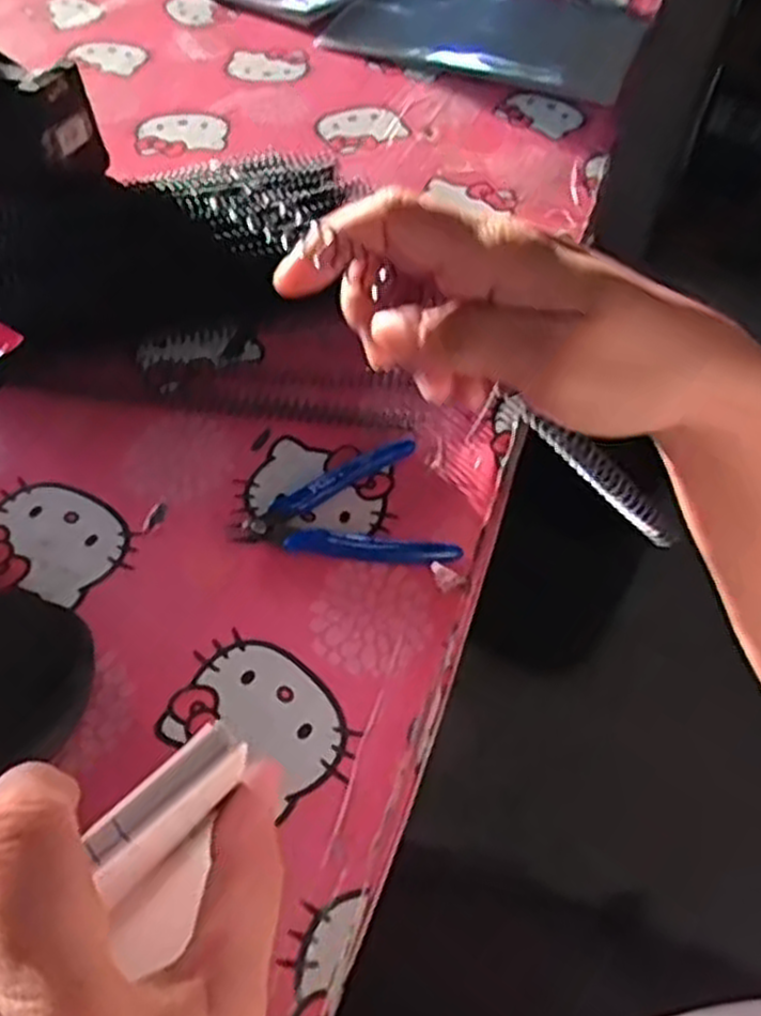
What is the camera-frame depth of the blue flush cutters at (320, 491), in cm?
47.2
